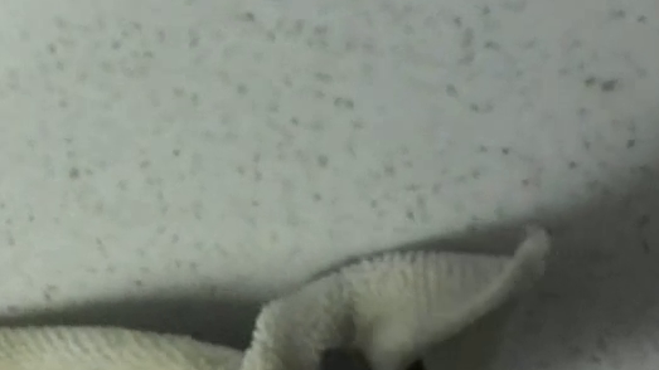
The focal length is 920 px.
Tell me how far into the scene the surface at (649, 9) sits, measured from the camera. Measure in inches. 6.0 inches
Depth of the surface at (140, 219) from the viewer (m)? 0.189 metres
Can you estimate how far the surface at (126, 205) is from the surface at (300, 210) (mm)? 37 millimetres
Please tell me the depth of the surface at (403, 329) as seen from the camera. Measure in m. 0.174 metres
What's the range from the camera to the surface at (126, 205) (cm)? 18.8 centimetres
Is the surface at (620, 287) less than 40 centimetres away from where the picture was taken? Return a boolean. True
